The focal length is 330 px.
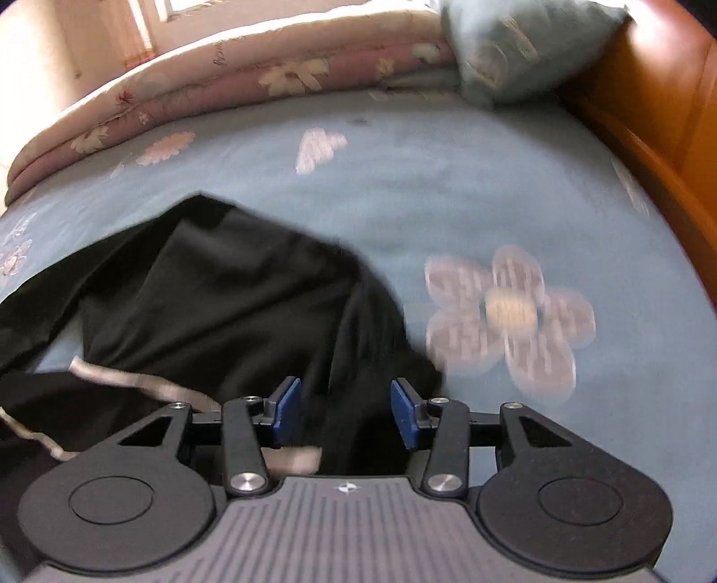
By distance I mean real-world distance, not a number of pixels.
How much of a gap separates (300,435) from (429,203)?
28.8cm

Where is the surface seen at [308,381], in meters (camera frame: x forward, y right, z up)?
(0.229, -0.028, -0.053)

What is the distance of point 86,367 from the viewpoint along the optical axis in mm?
260

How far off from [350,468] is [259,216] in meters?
0.287

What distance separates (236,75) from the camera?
25.30 inches

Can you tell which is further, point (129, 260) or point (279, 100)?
point (279, 100)

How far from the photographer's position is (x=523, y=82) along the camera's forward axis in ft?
1.507

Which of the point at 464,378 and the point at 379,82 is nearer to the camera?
the point at 464,378

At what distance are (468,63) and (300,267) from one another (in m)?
0.569

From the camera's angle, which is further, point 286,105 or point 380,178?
point 286,105

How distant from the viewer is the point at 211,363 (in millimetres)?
249

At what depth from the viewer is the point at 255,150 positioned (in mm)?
503

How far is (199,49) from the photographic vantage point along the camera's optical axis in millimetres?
592

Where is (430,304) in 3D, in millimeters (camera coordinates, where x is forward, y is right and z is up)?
(284, 72, 2)

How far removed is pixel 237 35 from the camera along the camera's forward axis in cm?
58.6

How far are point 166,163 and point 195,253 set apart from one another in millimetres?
354

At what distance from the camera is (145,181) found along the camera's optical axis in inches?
20.17

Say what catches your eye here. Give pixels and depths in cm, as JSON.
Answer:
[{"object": "blue-grey pillow", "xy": [516, 50], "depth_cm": 41.9}, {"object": "pants", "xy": [251, 305], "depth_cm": 29.1}, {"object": "pink floral quilt", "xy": [224, 85], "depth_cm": 65.4}]
